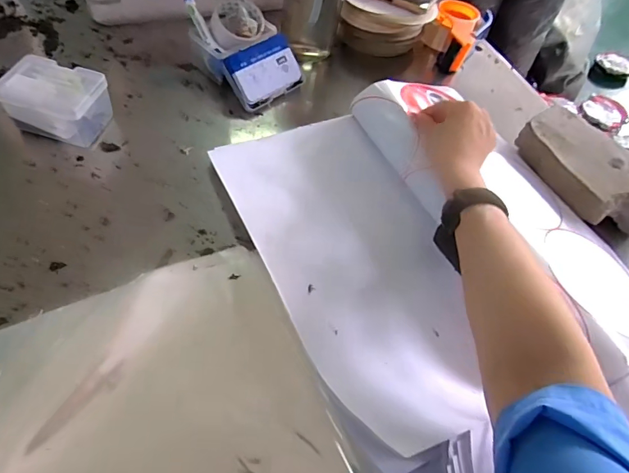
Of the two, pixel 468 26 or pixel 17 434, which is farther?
pixel 468 26

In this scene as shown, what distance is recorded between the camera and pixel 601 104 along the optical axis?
183.2 centimetres

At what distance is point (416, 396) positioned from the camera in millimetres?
425

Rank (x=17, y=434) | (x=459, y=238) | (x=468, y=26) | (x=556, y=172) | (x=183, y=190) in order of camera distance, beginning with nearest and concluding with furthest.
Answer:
(x=17, y=434), (x=459, y=238), (x=183, y=190), (x=556, y=172), (x=468, y=26)

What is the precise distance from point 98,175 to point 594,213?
67.2 cm

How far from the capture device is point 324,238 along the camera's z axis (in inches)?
21.00

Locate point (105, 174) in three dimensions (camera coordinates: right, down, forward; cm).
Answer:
(-29.2, -8.7, 54.5)

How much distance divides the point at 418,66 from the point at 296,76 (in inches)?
12.32

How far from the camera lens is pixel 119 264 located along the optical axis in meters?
0.483

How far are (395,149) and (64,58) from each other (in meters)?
0.566

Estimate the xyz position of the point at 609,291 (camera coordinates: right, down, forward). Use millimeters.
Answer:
(345, 64, 540)

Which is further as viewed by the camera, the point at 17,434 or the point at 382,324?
the point at 382,324

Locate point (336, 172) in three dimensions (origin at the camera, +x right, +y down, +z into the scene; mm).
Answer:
(29, -91, 600)

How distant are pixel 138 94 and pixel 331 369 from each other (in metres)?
0.518

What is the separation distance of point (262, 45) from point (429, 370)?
533mm

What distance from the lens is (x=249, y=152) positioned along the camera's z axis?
0.586 m

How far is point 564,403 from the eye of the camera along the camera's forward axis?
28.8 cm

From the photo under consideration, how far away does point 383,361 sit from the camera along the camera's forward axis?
457 mm

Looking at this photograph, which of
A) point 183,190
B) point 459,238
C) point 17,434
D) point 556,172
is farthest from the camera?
point 556,172

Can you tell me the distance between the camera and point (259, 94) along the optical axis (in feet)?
2.123

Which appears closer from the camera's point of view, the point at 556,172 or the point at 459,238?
the point at 459,238

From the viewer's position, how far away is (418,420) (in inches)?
15.57

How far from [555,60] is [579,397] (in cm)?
164.6
